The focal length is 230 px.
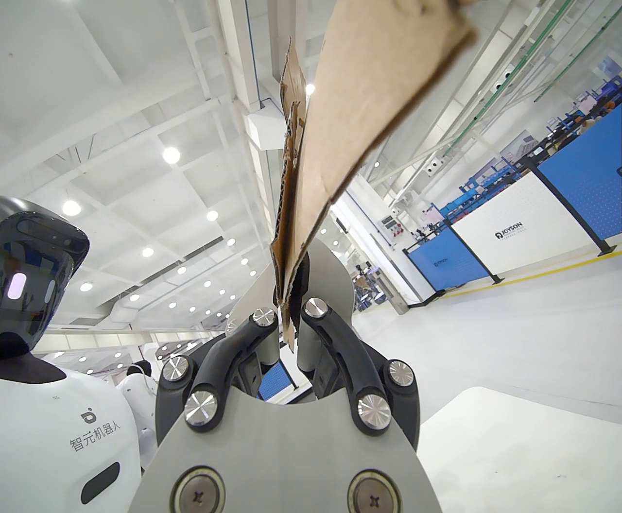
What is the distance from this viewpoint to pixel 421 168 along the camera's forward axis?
18.625ft

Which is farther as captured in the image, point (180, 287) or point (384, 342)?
point (180, 287)

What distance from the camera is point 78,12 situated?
5.454 ft

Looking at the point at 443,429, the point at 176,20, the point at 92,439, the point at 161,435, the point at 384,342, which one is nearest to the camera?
the point at 161,435

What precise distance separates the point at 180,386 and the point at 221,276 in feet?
23.109

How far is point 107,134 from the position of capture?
8.850 ft

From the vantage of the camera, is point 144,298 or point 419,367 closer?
point 419,367

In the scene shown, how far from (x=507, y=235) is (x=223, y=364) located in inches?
153.77

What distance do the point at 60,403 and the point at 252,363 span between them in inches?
14.51

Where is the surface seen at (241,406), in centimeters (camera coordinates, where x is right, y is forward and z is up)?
(-1.3, 6.1, -4.1)

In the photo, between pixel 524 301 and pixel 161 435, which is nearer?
pixel 161 435

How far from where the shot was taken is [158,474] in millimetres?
49

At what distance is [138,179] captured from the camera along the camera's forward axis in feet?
11.157

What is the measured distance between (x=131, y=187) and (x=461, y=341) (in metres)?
4.709

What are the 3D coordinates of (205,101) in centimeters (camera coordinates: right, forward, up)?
(-113.9, 305.3, 201.5)

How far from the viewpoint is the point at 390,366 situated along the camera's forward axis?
0.072m

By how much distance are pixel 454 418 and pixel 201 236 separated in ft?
17.560

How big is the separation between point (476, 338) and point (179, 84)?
428.6cm

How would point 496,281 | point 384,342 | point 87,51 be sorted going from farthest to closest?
point 384,342 → point 496,281 → point 87,51

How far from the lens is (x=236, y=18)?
2.089 m

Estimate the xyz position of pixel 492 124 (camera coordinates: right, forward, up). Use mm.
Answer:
(4143, 4296, 2631)

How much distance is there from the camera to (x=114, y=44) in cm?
201.5

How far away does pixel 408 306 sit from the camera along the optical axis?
16.736 ft
